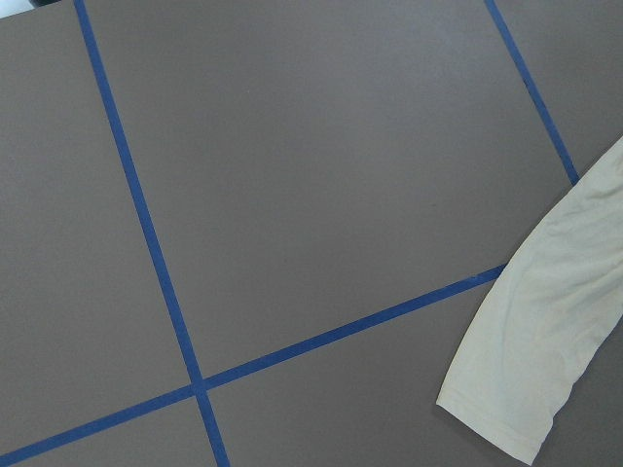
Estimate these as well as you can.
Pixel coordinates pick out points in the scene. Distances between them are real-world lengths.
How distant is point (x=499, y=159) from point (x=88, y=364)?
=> approximately 0.422 m
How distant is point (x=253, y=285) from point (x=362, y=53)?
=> approximately 0.255 m
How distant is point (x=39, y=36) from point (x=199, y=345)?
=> approximately 0.337 m
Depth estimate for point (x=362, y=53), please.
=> approximately 0.454 m
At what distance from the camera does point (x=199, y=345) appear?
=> approximately 0.394 m
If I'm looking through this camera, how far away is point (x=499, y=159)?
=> approximately 0.442 m
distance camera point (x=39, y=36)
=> approximately 0.438 m
